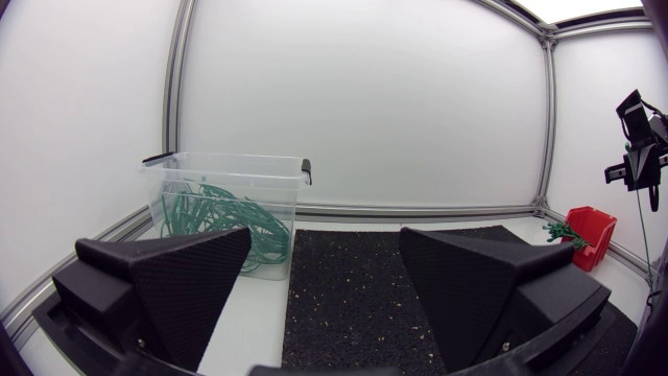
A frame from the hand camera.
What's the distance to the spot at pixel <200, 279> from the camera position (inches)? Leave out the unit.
2.5
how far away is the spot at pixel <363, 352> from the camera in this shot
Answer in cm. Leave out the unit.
20.3
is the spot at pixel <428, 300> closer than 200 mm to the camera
Yes
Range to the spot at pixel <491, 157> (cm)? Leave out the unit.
65.9
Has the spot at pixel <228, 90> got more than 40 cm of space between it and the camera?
Yes
